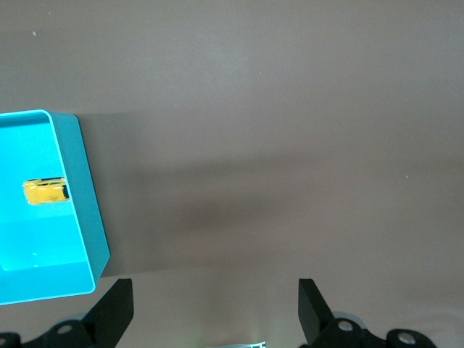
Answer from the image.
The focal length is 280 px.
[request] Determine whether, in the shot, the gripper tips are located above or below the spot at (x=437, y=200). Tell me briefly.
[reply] The gripper tips appear below the spot at (x=437, y=200) in the shot.
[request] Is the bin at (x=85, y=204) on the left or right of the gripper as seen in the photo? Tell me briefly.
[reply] Left for the bin.
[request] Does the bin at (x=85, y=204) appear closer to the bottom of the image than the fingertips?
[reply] No.
